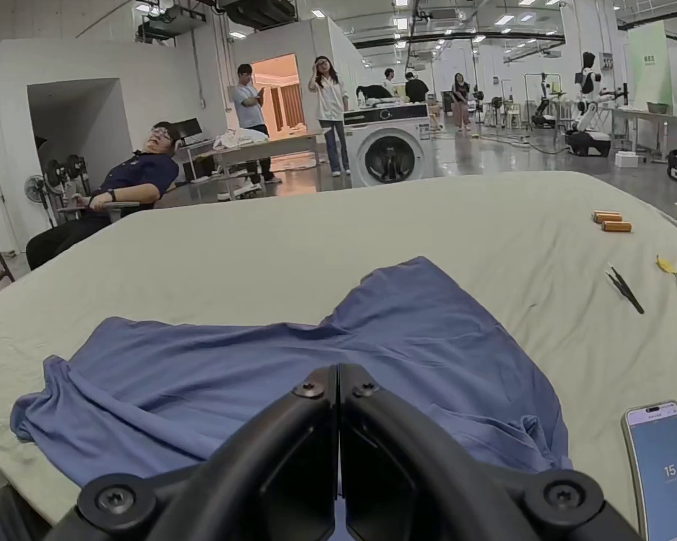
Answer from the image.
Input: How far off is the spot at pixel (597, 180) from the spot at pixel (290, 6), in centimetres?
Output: 715.1 cm.
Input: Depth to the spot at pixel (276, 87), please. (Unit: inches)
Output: 258.4 in.
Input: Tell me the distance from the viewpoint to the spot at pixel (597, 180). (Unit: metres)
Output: 0.827 m.
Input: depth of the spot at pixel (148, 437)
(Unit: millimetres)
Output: 284 mm.
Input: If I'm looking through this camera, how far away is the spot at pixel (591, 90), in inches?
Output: 120.0 in.
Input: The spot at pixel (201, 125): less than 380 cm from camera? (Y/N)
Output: N.
